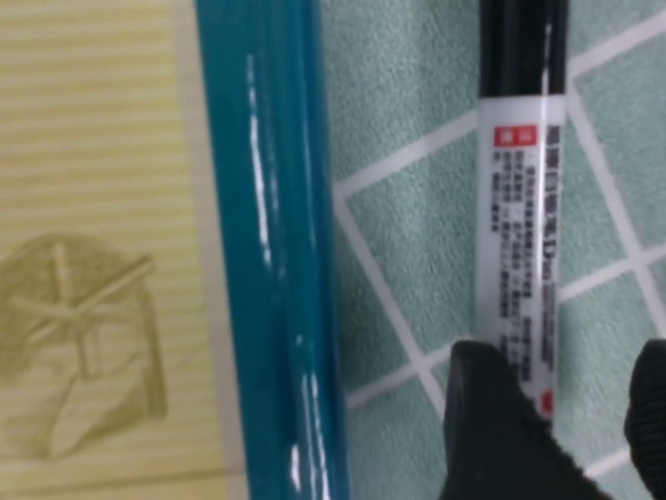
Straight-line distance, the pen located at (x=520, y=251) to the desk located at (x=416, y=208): 2.1 centimetres.
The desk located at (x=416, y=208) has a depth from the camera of 11.7 centimetres.
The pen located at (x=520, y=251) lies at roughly 10.6 centimetres from the camera.
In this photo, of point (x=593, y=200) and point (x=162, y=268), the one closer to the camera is point (x=162, y=268).
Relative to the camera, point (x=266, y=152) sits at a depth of 9.2 centimetres.
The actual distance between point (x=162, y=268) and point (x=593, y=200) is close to 7.8 centimetres.
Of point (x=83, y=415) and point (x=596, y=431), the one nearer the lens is point (x=83, y=415).
